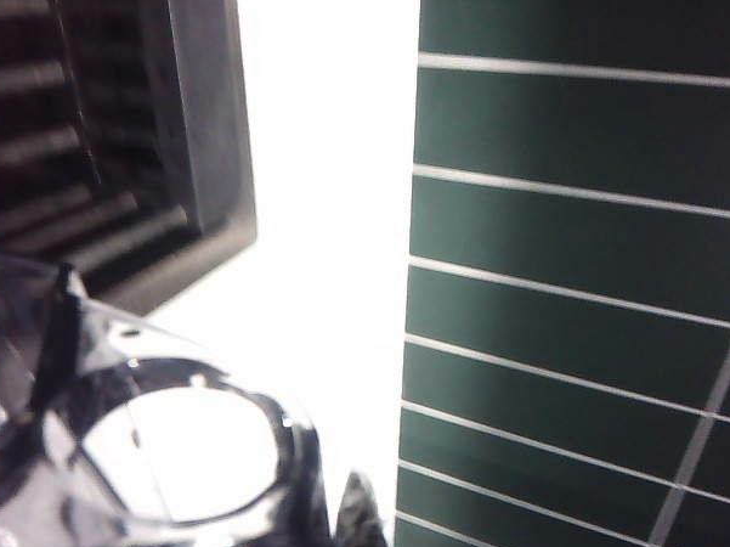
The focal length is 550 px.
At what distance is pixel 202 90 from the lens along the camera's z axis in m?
0.260

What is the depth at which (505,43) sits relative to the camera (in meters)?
0.344

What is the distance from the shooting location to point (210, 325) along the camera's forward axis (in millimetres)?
316

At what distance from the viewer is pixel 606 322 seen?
40.0 centimetres

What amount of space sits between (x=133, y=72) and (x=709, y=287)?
0.363 metres

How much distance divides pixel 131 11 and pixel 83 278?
0.116 m

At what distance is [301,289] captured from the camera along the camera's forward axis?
0.411m

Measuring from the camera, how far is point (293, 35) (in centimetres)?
33.1

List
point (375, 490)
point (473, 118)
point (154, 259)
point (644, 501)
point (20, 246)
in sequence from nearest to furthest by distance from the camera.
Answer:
point (20, 246)
point (154, 259)
point (473, 118)
point (644, 501)
point (375, 490)

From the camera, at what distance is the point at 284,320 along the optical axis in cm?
39.7

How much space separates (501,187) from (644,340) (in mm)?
152

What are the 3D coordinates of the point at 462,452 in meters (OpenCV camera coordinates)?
(0.090, 0.167, 0.514)

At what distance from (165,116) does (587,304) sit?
0.305m

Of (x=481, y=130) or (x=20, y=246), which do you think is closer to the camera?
(x=20, y=246)

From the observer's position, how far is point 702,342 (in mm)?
378

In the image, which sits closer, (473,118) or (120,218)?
(120,218)

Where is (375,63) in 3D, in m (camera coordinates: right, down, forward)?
(0.007, -0.141, 0.372)

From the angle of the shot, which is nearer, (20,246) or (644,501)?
(20,246)

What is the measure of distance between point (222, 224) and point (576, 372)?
293mm

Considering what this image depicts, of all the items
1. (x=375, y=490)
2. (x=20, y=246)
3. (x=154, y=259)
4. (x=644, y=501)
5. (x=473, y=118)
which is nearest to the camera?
(x=20, y=246)

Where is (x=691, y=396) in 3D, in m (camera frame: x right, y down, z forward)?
(0.239, 0.090, 0.400)

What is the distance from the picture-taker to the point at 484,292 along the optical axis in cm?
42.9

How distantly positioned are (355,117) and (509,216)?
0.132 metres
